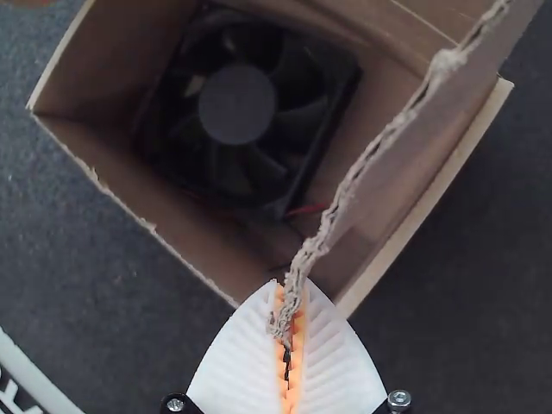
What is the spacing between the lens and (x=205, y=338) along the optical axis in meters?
0.271

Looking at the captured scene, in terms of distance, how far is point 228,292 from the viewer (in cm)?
17.1

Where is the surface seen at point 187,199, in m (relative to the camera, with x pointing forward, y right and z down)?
(0.241, -0.049, -0.009)

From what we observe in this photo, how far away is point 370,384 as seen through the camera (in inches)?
4.25

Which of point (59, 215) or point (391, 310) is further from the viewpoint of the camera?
point (59, 215)

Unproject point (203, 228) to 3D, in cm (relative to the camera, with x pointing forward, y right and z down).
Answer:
(22.0, -3.6, 0.5)

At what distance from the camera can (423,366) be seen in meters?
0.242

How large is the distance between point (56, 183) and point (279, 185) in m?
0.165

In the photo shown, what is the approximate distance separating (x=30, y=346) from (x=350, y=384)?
11.81 inches

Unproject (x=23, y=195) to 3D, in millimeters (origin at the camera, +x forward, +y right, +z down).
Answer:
(302, -191, -16)

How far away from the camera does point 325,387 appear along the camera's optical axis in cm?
10.9

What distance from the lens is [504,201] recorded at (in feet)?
0.749

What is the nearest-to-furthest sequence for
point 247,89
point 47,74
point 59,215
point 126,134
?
point 47,74 → point 247,89 → point 126,134 → point 59,215

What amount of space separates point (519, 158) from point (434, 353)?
11.6 centimetres

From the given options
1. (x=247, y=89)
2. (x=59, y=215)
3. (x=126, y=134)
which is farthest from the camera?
(x=59, y=215)

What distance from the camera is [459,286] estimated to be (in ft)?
0.774

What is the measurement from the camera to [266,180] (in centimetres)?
23.9

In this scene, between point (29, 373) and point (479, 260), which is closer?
point (479, 260)

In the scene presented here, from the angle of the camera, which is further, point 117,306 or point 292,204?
point 117,306

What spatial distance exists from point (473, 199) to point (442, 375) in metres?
0.099

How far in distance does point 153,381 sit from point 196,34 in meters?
0.215

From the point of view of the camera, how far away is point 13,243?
0.308m

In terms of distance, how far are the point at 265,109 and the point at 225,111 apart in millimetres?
21
